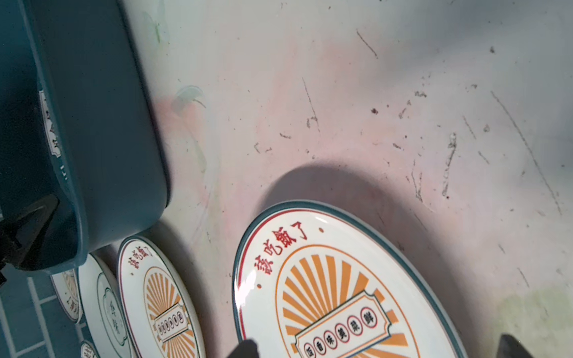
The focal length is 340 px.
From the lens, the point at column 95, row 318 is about 603 mm away.
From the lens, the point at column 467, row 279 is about 143 mm away.
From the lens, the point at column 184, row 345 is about 394 mm away.
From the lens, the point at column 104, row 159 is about 308 mm away.
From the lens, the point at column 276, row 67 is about 213 mm away.
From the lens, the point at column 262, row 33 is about 217 mm away.
